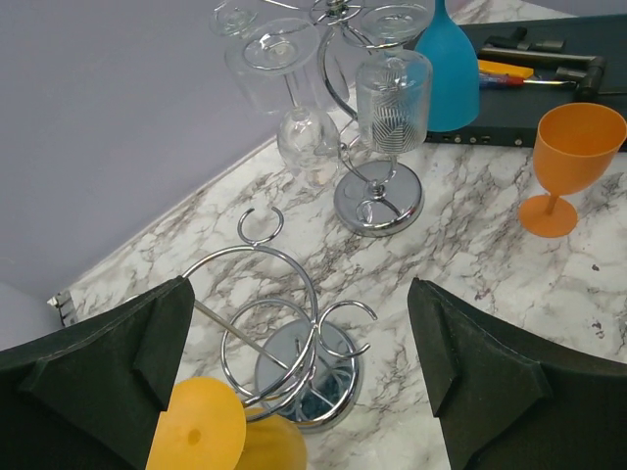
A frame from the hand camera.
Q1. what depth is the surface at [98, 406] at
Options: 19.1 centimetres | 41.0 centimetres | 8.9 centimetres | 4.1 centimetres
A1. 8.9 centimetres

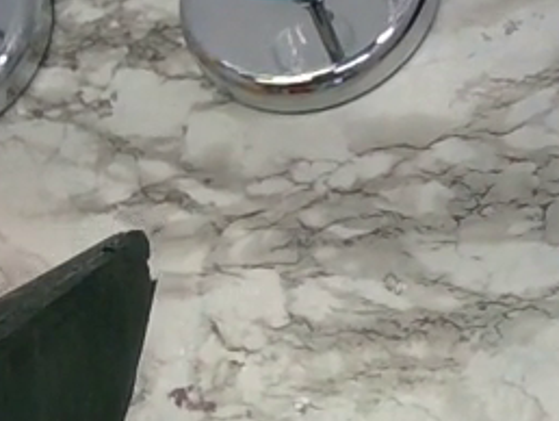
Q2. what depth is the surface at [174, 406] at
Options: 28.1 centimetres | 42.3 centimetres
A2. 42.3 centimetres

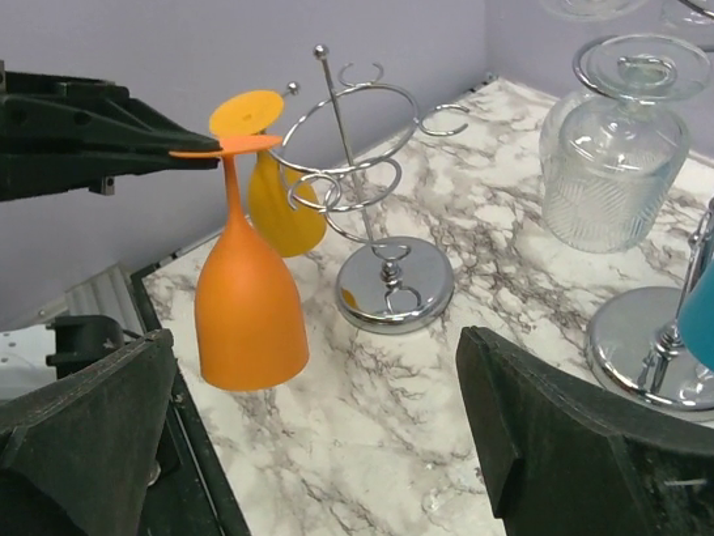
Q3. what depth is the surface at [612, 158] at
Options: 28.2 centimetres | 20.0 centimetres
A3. 28.2 centimetres

